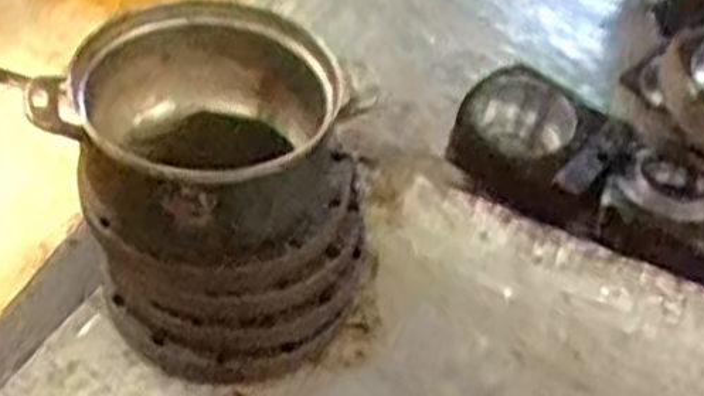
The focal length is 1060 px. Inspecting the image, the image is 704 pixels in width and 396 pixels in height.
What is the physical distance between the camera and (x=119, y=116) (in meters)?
1.065

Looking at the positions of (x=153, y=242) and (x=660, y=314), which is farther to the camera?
(x=660, y=314)

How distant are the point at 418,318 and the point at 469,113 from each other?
31.4cm

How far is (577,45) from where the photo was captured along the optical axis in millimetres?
1765

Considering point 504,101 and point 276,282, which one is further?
point 504,101

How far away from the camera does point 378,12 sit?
1.680 metres

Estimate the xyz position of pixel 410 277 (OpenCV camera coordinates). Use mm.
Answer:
(67, 92, 1220)

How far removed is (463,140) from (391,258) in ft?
0.728

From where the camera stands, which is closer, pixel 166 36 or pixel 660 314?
pixel 166 36

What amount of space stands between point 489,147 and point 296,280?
398 millimetres

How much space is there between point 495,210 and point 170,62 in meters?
0.411

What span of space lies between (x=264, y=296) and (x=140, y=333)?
0.137 metres

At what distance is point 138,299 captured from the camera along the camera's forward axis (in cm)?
103.1

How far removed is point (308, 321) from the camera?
3.615 feet

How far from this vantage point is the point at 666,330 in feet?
3.919

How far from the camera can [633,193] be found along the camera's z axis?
1.341m

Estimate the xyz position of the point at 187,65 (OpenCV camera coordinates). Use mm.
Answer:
(-166, -134, 1077)

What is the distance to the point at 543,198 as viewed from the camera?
1.355 meters

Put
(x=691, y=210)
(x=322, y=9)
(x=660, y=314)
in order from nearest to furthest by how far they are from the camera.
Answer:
(x=660, y=314), (x=691, y=210), (x=322, y=9)

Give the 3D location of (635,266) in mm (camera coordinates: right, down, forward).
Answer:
(320, 78, 1204)

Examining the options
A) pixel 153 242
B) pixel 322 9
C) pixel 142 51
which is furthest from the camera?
pixel 322 9

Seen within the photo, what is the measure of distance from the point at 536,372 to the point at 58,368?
501 millimetres

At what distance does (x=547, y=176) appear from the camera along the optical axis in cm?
131.7
